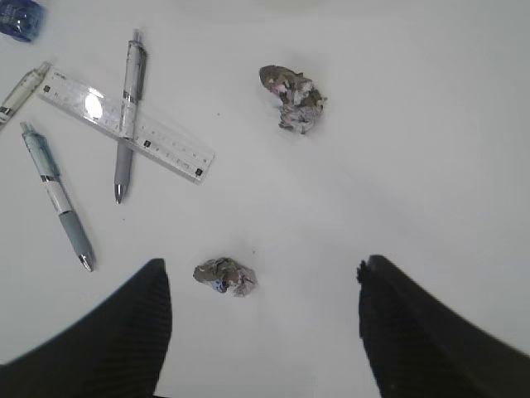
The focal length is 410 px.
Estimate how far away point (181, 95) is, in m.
0.35
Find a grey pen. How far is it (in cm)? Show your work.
Position in the image: (36, 141)
Edge pixels: (28, 125), (92, 269)
Apparent span = √((92 - 28)² + (269 - 125)²) = 158 px
Physical span ≈ 14.6 cm
Depth = focal length × physical span / apparent span = 410 × 14.6 / 158 = 37.9 cm
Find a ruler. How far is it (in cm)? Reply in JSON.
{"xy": [174, 149], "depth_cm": 34.3}
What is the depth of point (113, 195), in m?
0.36
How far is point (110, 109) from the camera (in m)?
0.35
